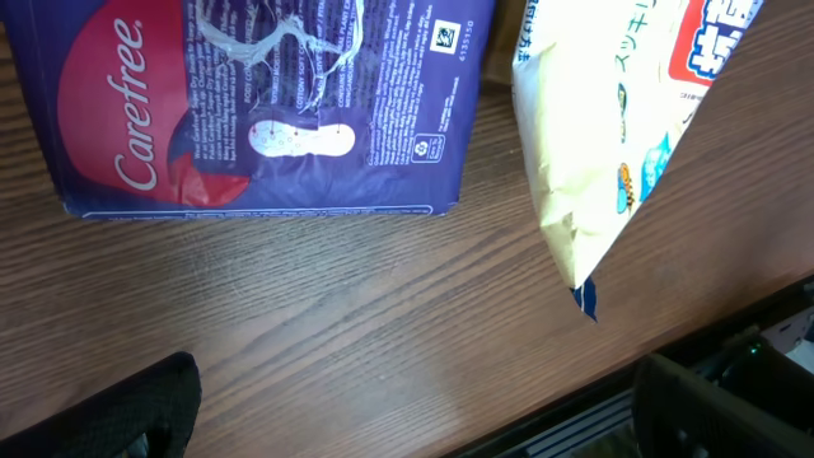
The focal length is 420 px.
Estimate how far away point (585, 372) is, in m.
0.359
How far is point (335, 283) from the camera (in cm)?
21.8
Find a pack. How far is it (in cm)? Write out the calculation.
Position in the image: (221, 108)
Opposite edges: (29, 109), (475, 109)
Size in pixels = 475 − 29 = 446 px
Real size ≈ 11.7 cm
Depth = focal length × real size ÷ size in pixels = 420 × 11.7 ÷ 446 = 11.0 cm
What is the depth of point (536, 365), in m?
0.326
